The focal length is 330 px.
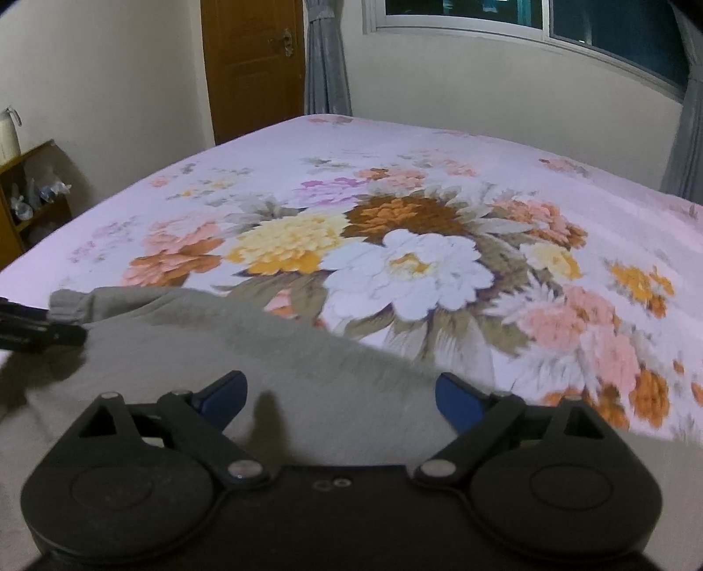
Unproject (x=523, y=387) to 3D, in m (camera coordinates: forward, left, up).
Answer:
(0.165, -0.103, -0.052)

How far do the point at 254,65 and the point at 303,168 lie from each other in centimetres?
171.1

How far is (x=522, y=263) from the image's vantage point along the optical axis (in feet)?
0.865

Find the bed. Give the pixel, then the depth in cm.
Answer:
[418,245], 29.0 cm

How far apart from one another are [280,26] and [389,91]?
0.777 metres

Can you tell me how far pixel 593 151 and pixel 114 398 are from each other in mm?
1695

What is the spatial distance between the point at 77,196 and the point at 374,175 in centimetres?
196.8

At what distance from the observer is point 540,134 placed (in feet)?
3.782

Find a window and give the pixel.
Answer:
(548, 26)

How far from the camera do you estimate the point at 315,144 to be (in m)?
0.613

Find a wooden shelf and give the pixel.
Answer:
[26,193]

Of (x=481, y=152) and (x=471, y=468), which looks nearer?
(x=471, y=468)

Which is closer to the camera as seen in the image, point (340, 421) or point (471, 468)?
point (471, 468)

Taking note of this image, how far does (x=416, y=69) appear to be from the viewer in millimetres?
1257

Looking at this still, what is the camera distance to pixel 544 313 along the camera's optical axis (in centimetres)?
21.1

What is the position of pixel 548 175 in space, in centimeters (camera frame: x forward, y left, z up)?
(48.3, -36.9, 22.4)

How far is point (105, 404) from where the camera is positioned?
71mm

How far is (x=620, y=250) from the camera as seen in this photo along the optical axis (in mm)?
286

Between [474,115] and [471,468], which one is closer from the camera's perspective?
[471,468]

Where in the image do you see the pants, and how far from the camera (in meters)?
(246, 346), 0.190 meters

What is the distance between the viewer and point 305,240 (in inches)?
11.93

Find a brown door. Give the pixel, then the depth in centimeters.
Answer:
[250, 66], 158.4 centimeters
